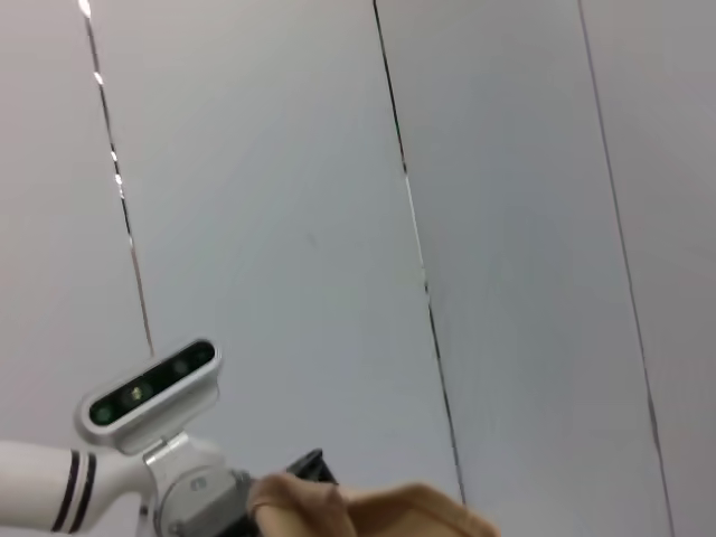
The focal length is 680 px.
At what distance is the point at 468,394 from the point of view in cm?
95.1

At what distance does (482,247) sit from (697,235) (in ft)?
1.016

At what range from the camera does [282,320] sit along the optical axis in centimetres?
92.3

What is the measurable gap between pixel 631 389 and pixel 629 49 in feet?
1.053

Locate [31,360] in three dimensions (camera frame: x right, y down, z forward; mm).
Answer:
(-396, 108, 813)

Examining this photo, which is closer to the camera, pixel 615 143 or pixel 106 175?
pixel 615 143

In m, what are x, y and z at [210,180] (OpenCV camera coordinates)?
(-0.204, -0.118, 0.896)

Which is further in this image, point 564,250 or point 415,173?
point 415,173

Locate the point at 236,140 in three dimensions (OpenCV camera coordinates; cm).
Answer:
(-17.3, -17.4, 91.0)

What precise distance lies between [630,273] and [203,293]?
522 mm

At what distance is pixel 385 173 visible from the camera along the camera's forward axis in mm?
988

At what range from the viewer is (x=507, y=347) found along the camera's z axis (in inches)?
33.33

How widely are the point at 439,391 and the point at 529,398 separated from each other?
0.203 meters

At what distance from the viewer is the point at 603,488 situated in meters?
0.735

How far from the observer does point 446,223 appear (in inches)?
36.11

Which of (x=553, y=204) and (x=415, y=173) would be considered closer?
(x=553, y=204)

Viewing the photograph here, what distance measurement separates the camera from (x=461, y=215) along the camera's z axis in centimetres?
88.3

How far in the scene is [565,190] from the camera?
703mm

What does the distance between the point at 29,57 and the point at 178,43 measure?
17.8 centimetres

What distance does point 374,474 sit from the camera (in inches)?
37.83

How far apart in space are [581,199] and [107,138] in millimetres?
572
